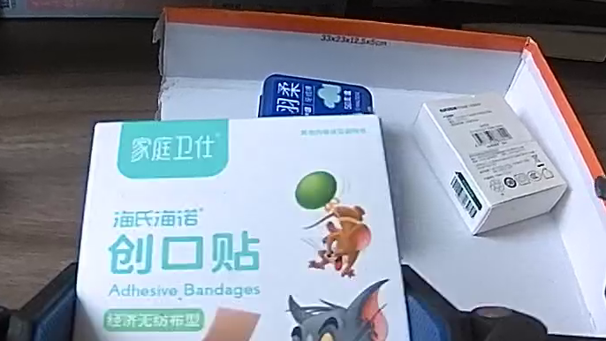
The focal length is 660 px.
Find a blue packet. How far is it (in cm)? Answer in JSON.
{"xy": [313, 96], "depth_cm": 33.8}
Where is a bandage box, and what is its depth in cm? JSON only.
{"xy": [244, 285], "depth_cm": 12.8}
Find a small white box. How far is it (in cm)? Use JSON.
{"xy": [490, 166], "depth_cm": 32.8}
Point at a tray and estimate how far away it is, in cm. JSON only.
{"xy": [557, 104], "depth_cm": 34.9}
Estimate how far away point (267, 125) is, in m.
0.15
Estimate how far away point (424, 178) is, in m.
0.35
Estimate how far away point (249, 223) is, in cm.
13.6
